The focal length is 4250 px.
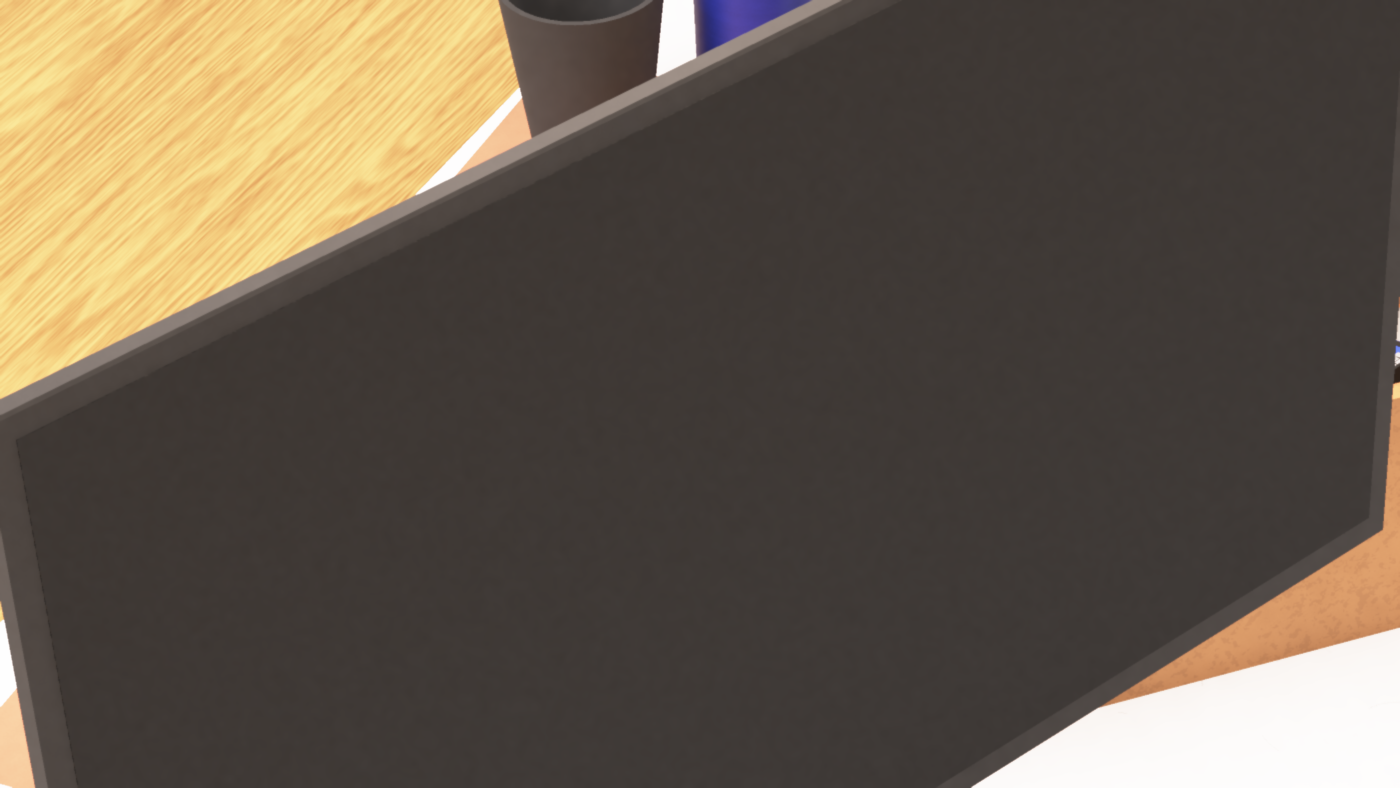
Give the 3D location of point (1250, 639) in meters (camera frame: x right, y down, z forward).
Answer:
(0.220, 0.098, 1.700)

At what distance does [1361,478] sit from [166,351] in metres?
0.573

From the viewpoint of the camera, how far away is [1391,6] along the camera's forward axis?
4.699ft

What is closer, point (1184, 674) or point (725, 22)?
point (1184, 674)

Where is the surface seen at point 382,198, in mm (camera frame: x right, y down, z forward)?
(-233, -143, 3119)

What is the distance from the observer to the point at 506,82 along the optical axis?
323.6cm

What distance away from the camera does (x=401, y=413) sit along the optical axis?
1204mm

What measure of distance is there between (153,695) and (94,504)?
74 millimetres

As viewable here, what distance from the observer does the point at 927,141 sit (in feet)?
4.275

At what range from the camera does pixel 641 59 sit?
1.974 metres

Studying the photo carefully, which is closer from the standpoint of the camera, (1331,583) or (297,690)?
(297,690)

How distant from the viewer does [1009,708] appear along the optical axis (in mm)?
1474

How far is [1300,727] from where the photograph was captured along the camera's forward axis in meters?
1.680

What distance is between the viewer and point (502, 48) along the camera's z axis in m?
3.274

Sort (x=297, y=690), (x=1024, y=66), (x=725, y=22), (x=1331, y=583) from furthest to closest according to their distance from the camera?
(x=725, y=22)
(x=1331, y=583)
(x=1024, y=66)
(x=297, y=690)

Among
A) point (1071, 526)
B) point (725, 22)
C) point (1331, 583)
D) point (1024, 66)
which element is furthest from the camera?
point (725, 22)

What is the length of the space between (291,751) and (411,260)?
158mm

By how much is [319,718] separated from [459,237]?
0.155m

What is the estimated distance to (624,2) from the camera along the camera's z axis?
2.014m

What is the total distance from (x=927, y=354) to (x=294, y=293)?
10.58 inches

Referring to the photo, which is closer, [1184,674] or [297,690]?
[297,690]

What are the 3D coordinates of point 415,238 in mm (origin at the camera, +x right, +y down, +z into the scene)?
(-79, -43, 1176)

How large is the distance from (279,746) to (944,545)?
0.270 meters
